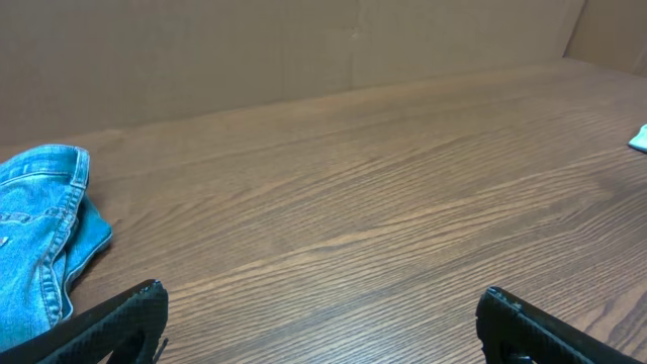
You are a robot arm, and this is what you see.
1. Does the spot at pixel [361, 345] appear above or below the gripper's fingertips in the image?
below
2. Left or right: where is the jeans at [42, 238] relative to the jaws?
left
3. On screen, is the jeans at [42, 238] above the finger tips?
yes
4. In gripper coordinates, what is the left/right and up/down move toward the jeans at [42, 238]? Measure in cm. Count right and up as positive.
-23.7, -9.0
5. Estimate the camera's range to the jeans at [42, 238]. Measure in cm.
27.4
